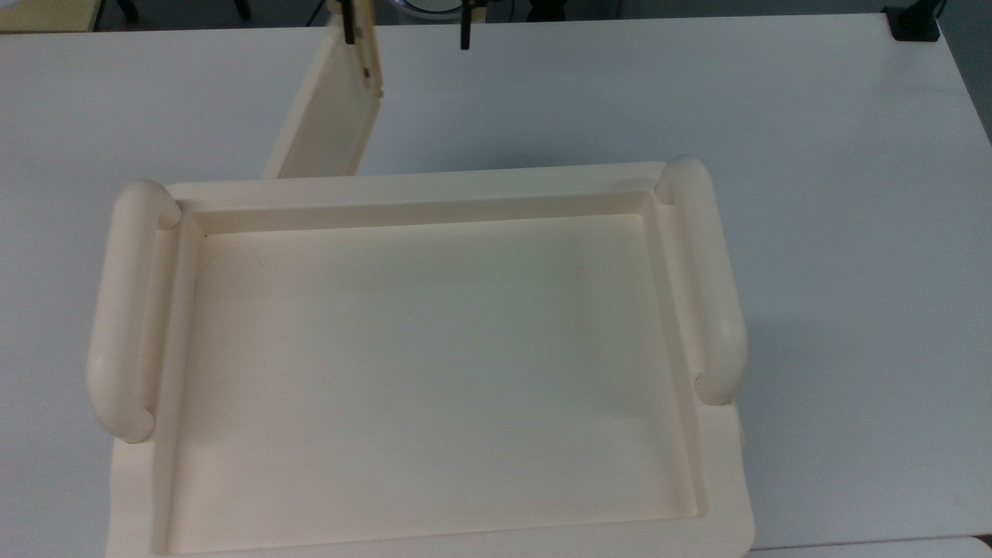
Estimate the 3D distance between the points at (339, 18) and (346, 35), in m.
0.014
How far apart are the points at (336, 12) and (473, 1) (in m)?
0.109
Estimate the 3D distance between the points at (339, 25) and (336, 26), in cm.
0.3
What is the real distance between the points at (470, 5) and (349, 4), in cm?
9.6
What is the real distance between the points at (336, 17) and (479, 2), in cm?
11.4
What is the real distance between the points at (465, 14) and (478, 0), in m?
0.015
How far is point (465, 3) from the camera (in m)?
0.536
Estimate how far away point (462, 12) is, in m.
0.542
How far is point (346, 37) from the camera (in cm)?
55.7
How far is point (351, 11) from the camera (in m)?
0.554
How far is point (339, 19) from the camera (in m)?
0.549
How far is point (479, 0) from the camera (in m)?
0.539
